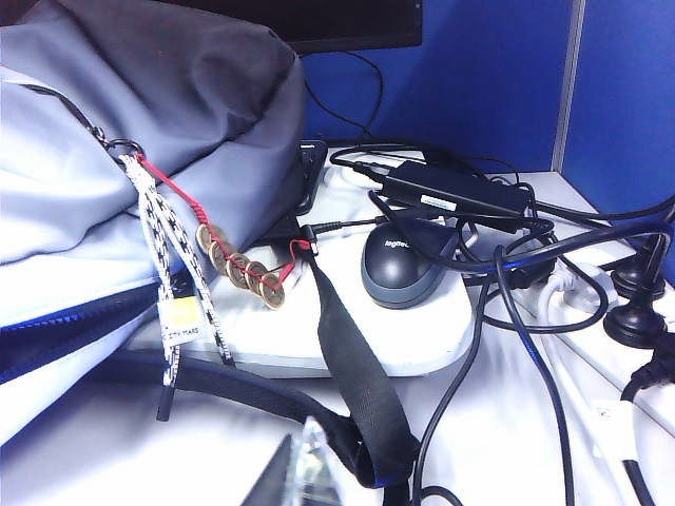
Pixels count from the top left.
Which one's further back, the black strap at (353, 381) or the mouse at (401, 265)? Answer in a sentence.
The mouse lies farther out.
Which one's further back, the spot at (41, 201) or the spot at (212, 158)? Answer in a sentence.
The spot at (212, 158) lies farther out.
Which one's further back, the spot at (469, 310) or the spot at (384, 439)? Answer in a sentence.
The spot at (469, 310) lies farther out.
the depth at the spot at (245, 376)? Answer in a sentence.
I'd estimate 28 centimetres.
how far away is the spot at (601, 454) from the camera in this shot
Answer in a sentence.
I'd estimate 26 centimetres.
Give an estimate of the distance between the mouse at (401, 265) and the black strap at (353, 381). Tell me briefly.
Best guess: 9 centimetres.
What's the distance from my viewpoint to the spot at (402, 423)? Tell me briefly.
Maybe 24 centimetres.
Say how far the spot at (245, 376) is from the spot at (402, 423). Answer in a sentence.
It's about 9 centimetres.
